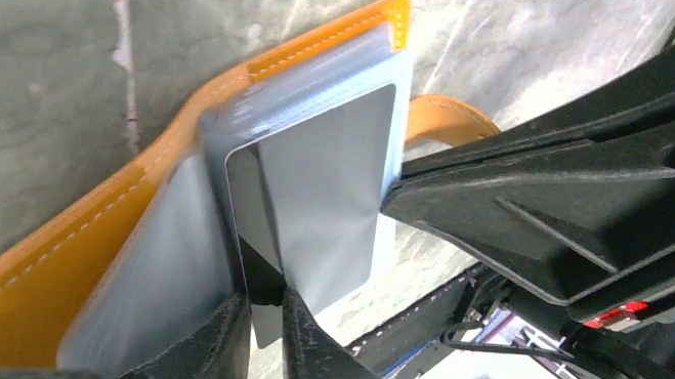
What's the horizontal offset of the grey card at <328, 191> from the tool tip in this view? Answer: 1.9 centimetres right.
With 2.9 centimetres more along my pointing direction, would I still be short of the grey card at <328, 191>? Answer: Nope.
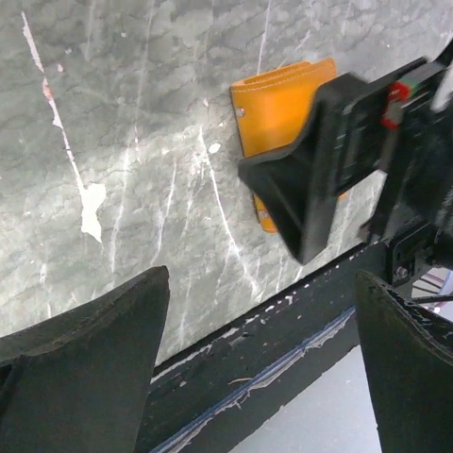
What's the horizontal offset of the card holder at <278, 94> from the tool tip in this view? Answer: 0.6 centimetres right.
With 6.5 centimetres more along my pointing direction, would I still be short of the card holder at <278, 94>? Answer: Yep.
